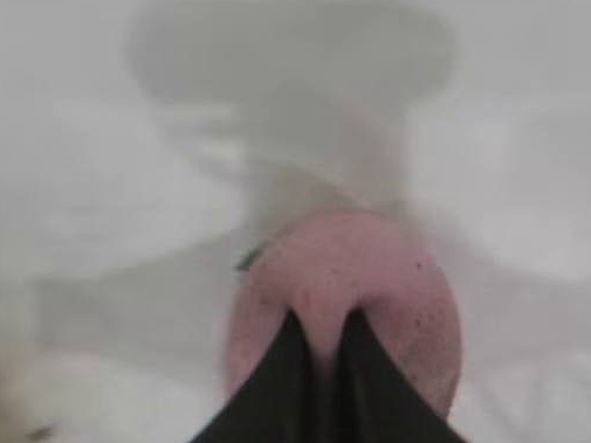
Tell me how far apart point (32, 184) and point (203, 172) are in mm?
58

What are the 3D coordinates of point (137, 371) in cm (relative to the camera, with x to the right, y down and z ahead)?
(-5.7, 5.4, 22.3)

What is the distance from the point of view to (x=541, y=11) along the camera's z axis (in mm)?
191

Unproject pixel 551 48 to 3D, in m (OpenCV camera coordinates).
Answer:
(0.085, -0.057, 0.194)

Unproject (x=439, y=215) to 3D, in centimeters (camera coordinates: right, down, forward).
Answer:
(5.0, -0.2, 20.6)

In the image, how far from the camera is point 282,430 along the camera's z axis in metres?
0.079

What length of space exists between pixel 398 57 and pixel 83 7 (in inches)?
4.08

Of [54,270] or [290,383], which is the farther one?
[54,270]

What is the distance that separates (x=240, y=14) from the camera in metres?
0.196

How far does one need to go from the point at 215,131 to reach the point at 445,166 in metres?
0.079

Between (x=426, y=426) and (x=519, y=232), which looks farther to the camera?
(x=519, y=232)

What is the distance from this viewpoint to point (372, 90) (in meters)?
0.199

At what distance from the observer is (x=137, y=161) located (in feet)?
0.681

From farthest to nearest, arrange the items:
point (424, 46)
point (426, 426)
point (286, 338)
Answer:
point (424, 46), point (286, 338), point (426, 426)

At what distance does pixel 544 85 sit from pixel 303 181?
0.286 ft

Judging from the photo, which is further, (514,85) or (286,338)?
(514,85)

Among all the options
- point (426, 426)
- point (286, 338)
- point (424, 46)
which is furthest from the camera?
point (424, 46)

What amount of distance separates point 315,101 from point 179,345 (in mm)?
99

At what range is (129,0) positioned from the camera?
0.196m

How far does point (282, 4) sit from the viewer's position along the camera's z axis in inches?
7.66

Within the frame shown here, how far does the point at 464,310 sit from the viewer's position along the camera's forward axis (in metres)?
0.212

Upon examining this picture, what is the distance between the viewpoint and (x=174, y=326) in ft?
0.718

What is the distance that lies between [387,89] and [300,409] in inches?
5.35
